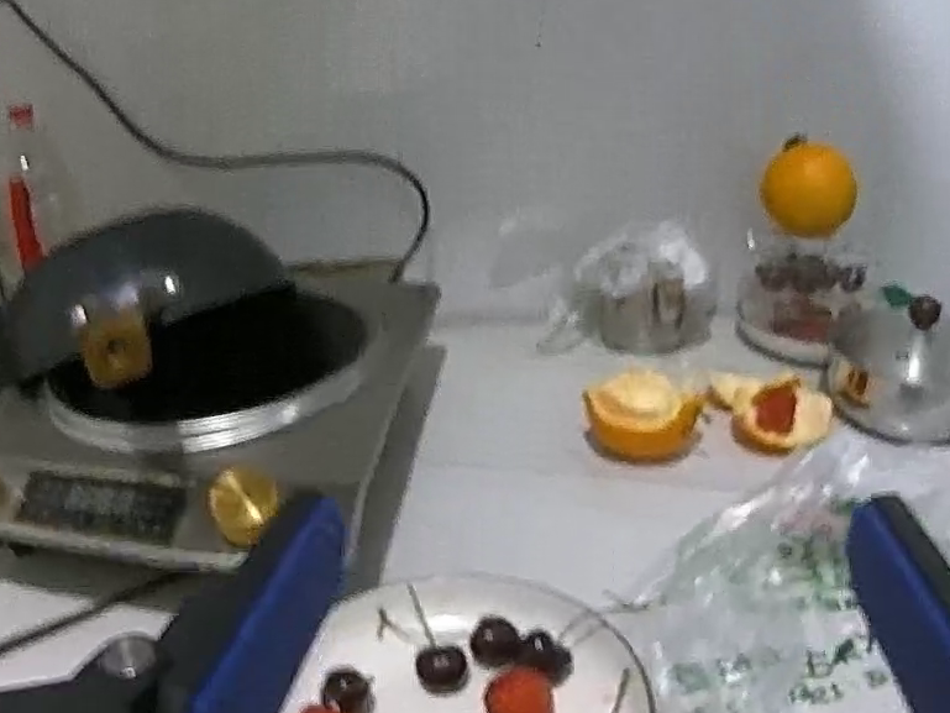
- the whole orange at [811, 179] grasp width: 9.3cm
- depth at the whole orange at [811, 179]: 67.6cm
- farther from camera (the small steel pot at [913, 375] vs the plate at [577, 704]): the small steel pot
